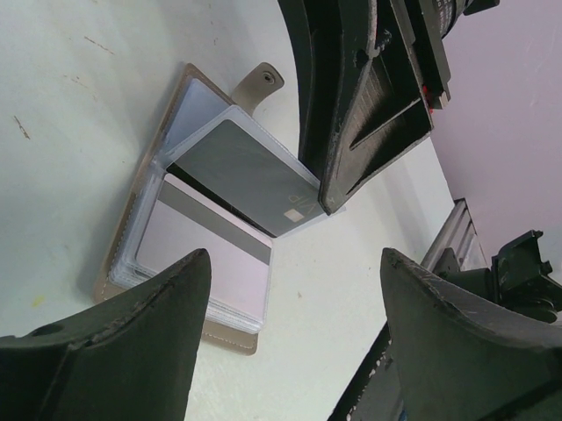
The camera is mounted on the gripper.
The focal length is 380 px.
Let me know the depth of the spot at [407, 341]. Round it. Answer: 11cm.
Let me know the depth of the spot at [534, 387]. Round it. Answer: 5cm.
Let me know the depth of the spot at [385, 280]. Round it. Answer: 14cm.
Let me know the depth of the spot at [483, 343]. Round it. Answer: 6cm.
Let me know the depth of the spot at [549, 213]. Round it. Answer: 66cm.
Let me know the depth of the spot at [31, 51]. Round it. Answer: 18cm.
